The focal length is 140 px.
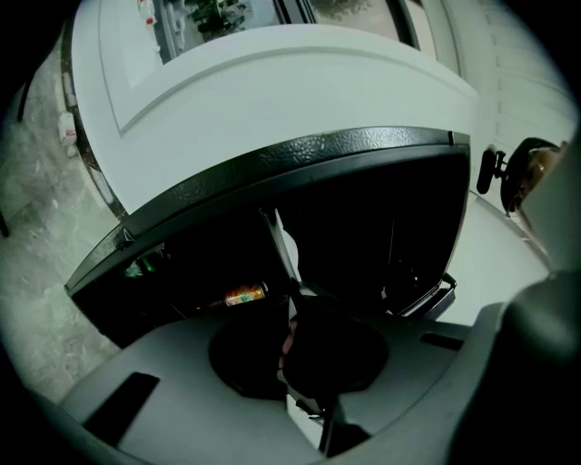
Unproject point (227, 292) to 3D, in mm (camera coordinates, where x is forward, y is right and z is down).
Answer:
(323, -175, 164)

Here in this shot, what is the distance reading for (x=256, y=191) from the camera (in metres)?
0.091

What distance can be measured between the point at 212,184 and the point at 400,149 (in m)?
0.147

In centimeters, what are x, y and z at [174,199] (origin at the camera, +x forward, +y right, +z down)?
(7.6, -8.2, -2.2)

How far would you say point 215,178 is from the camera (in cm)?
7.7

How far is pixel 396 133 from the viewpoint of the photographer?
8.3 cm

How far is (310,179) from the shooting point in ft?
0.286

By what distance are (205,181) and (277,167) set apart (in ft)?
0.155

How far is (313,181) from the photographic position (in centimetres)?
8.8

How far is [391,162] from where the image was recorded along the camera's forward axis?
0.297ft

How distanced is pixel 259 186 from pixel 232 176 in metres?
0.018

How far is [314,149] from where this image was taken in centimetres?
8.1

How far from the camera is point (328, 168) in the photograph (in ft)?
0.285

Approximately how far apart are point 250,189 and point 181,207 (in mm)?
51

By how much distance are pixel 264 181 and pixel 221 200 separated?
0.031m

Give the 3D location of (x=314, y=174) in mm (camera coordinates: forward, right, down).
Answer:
(87, 14, -37)

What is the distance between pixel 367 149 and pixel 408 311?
34.0 cm

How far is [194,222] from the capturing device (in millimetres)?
99
